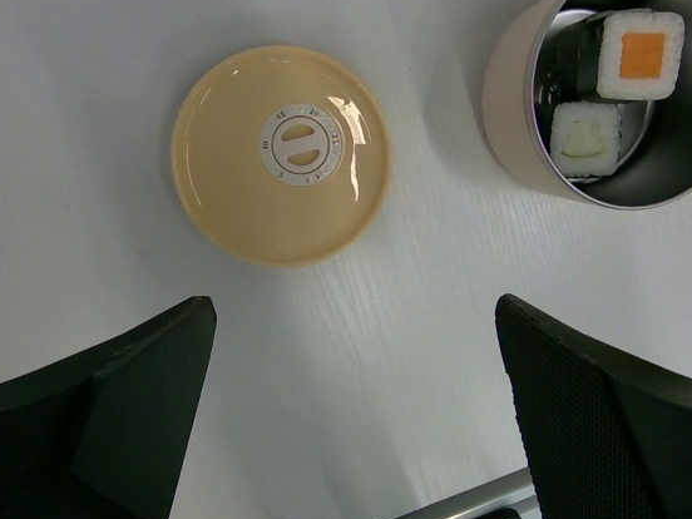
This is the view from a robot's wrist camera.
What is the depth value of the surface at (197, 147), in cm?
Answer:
25.1 cm
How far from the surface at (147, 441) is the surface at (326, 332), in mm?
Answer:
190 mm
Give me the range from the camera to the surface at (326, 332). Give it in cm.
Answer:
29.3 cm
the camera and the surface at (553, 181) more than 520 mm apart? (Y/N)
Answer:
N
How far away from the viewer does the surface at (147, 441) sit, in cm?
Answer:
10.5 cm
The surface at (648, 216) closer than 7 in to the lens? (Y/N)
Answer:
N
